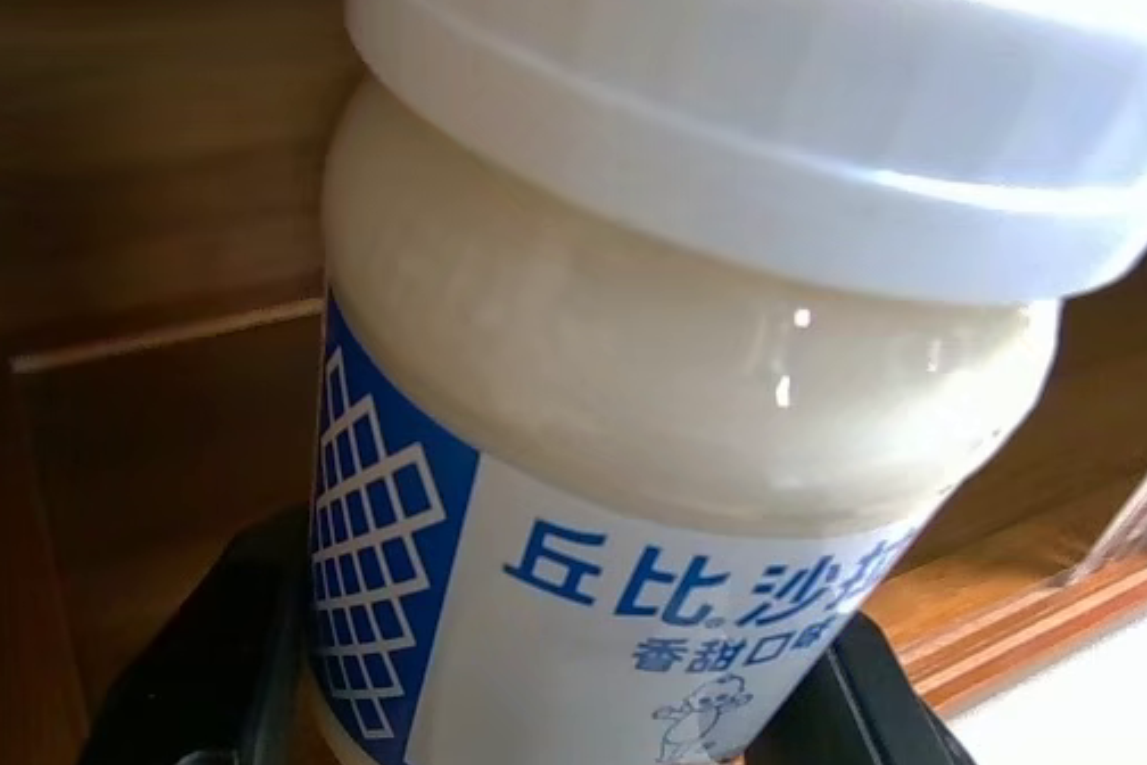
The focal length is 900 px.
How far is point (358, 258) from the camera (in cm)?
6.2
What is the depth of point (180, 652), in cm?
7.8
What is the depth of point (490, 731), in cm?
7.8
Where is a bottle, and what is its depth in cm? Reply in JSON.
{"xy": [711, 231], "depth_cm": 5.0}
